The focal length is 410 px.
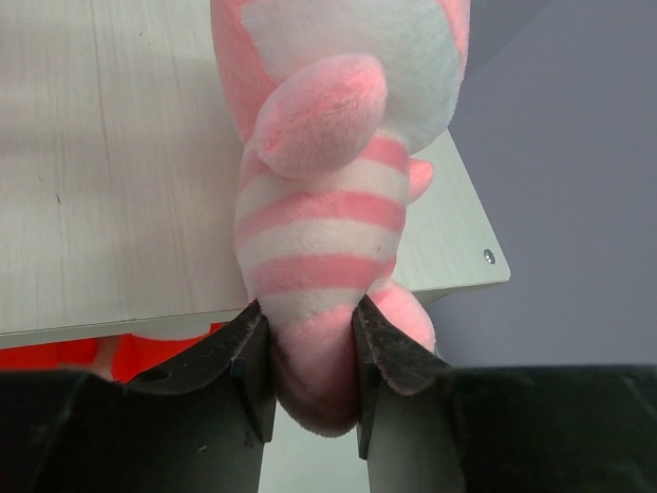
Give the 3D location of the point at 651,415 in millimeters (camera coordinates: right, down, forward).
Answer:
(25, 13, 31)

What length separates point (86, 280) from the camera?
14.2 cm

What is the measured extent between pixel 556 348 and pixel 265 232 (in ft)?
2.091

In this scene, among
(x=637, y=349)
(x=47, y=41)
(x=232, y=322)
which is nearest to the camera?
(x=232, y=322)

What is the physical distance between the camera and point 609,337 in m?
0.561

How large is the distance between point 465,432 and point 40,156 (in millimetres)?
174

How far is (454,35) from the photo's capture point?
0.113 metres

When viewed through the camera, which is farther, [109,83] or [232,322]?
[109,83]

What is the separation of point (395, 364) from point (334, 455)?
521mm

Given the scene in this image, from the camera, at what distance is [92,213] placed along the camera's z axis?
153 mm

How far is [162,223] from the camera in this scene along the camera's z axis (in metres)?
0.167

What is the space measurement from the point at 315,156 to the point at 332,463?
0.521 metres

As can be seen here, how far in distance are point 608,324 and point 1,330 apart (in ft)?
2.152

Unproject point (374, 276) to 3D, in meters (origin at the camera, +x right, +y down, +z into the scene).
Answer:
(0.014, 0.009, 0.126)

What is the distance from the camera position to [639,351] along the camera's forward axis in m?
0.538

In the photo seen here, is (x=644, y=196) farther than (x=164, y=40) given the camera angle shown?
Yes

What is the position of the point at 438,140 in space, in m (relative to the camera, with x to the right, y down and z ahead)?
(0.088, -0.085, 0.331)

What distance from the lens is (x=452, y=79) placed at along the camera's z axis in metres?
0.122

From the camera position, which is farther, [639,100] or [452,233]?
[639,100]

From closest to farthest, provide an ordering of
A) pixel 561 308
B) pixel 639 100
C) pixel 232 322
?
pixel 232 322, pixel 639 100, pixel 561 308

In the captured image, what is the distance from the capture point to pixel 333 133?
0.329 feet

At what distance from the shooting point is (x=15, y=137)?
149 millimetres

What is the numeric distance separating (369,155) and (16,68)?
147 mm
